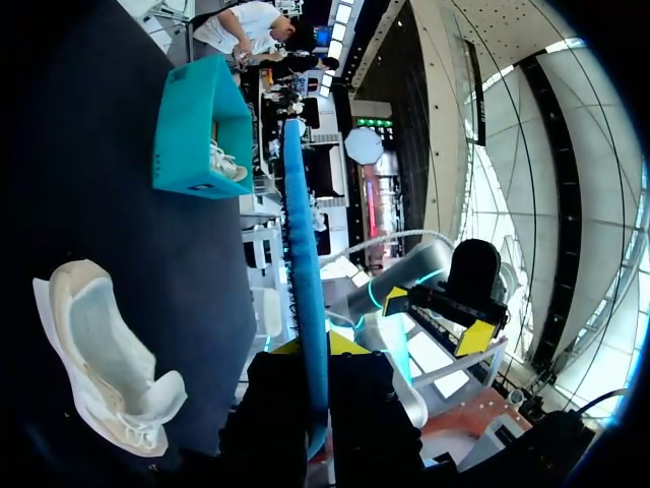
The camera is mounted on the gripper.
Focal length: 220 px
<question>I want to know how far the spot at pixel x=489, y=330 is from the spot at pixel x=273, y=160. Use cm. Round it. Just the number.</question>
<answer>261</answer>
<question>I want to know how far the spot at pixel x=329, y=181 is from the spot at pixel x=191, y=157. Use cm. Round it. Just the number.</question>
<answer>699</answer>
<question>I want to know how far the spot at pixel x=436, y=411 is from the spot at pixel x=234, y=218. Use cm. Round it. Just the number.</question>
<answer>306</answer>
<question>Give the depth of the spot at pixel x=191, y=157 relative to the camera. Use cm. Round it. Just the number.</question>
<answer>31</answer>
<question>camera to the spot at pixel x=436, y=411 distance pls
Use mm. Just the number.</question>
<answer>1883</answer>
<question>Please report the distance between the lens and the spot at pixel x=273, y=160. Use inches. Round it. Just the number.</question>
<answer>93</answer>
